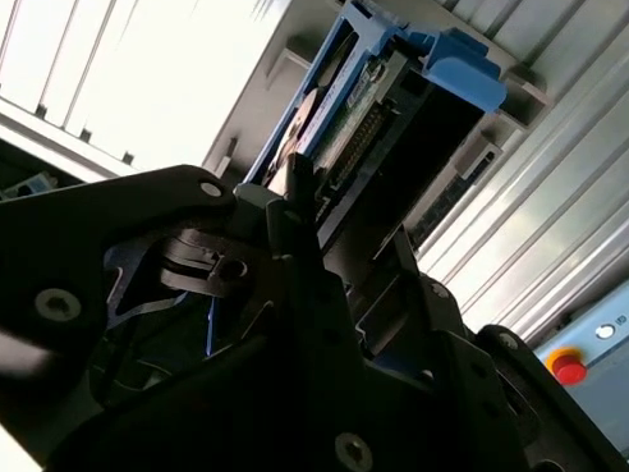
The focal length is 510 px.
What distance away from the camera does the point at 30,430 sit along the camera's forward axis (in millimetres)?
63

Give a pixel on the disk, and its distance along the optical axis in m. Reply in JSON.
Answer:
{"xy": [448, 62], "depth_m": 0.116}

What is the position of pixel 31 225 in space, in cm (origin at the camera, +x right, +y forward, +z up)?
(-4.5, 7.8, 0.2)

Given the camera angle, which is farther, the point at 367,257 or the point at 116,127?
the point at 116,127

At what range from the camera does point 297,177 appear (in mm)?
138

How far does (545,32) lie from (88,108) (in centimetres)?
37.1

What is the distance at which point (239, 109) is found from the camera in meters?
0.416

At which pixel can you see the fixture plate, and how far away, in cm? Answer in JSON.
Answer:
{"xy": [307, 4], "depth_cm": 38.0}

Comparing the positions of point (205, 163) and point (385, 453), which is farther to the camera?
point (205, 163)

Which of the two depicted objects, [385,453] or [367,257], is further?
[367,257]

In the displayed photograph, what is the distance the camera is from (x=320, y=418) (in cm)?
7.1

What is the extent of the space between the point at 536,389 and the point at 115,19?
0.394m

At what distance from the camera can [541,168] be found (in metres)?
0.453

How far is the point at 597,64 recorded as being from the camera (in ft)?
1.348

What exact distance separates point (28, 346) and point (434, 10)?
38.8 centimetres

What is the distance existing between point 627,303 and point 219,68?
0.430 meters

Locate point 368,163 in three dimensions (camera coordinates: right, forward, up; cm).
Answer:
(1.4, 13.2, 1.9)

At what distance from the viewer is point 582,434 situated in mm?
103

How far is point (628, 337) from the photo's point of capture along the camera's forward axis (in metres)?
0.505
